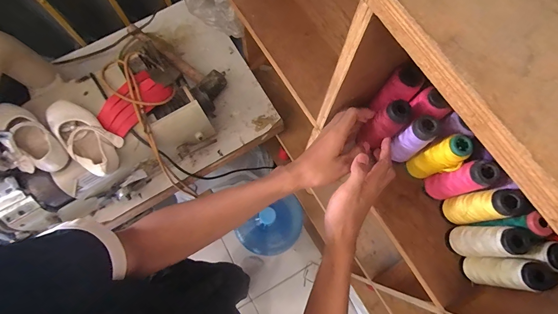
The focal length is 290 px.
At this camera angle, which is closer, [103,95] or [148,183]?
[103,95]

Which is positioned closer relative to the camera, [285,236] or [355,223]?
[355,223]

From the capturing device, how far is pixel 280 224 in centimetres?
105.7

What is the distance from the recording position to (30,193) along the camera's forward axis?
1.908 ft

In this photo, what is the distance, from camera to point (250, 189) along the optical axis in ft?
1.273

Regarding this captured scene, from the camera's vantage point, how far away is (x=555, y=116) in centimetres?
18.7

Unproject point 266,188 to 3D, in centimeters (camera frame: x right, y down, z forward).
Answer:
(-1.7, 4.3, 38.8)

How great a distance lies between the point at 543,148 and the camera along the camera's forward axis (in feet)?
0.597

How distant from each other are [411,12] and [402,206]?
33.7 cm

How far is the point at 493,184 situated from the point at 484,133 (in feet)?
0.671

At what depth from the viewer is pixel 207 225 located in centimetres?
38.3

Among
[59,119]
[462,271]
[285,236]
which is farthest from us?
[285,236]

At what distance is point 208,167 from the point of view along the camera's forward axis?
0.746 m

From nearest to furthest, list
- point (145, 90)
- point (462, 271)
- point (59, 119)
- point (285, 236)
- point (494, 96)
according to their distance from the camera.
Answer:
point (494, 96), point (462, 271), point (59, 119), point (145, 90), point (285, 236)

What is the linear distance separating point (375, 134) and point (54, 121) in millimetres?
607

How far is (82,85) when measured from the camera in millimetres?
630

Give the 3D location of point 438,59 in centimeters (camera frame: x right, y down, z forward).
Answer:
(11.3, -6.9, 20.4)

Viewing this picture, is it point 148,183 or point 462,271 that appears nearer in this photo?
point 462,271

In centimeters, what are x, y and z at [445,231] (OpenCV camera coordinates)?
(25.7, 11.5, 44.6)

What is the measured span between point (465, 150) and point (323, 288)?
248 millimetres

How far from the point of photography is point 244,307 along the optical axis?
128.9 cm

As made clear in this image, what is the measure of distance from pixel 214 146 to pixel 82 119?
28.8 cm

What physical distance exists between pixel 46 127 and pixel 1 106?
97 millimetres
